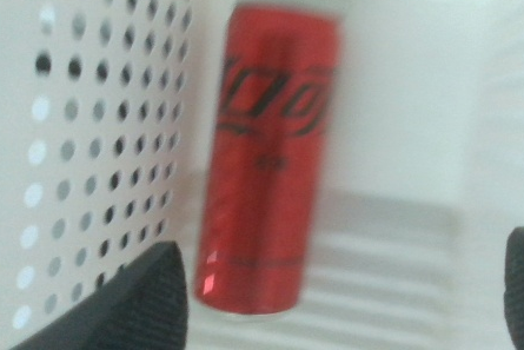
Q: Shifting the gripper to the camera's left: is that moving closer to the white perforated dustbin?
A: yes
Q: In a left-to-right mirrored copy of this picture, which half holds the white perforated dustbin: left or right?
A: right
